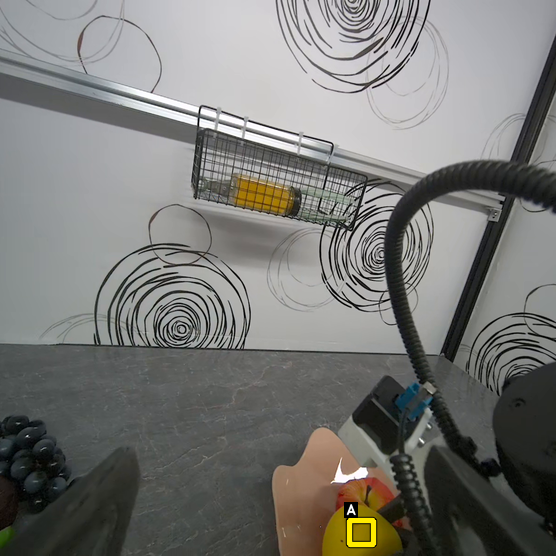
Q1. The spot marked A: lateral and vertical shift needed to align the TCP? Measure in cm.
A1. Shift it 6.0 cm to the right and 16.9 cm down.

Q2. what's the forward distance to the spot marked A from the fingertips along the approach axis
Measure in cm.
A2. 6.6 cm forward.

